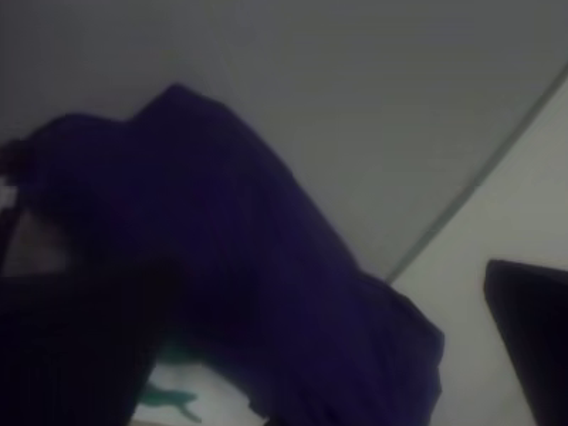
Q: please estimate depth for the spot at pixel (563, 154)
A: The spot at pixel (563, 154) sits about 81.4 cm away.
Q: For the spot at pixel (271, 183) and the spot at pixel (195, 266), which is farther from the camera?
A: The farther one is the spot at pixel (271, 183).
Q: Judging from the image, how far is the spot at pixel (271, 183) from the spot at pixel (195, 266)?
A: About 9.3 cm apart.
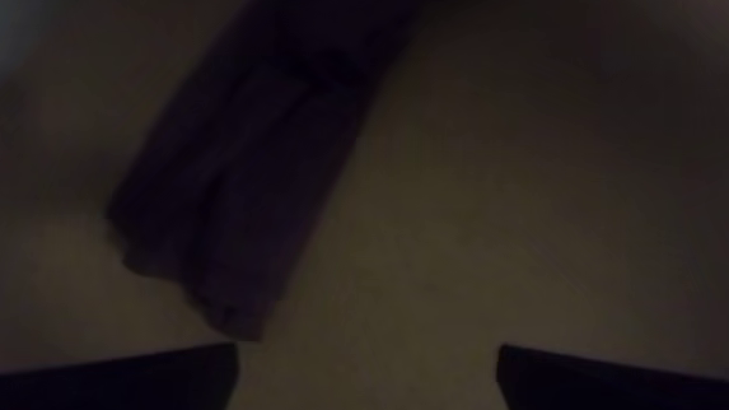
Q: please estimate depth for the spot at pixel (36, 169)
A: The spot at pixel (36, 169) sits about 28.5 cm away.
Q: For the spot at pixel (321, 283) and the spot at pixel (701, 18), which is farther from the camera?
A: The farther one is the spot at pixel (701, 18).
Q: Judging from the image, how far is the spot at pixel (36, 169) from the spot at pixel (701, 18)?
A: About 60.0 cm apart.
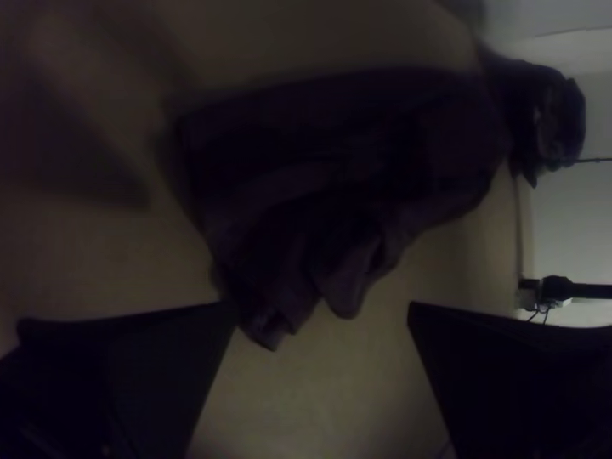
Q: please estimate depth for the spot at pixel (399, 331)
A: The spot at pixel (399, 331) sits about 26.0 cm away.
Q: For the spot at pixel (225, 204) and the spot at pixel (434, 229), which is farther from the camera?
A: The farther one is the spot at pixel (434, 229).
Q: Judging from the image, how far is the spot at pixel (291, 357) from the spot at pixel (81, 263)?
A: About 14.2 cm apart.
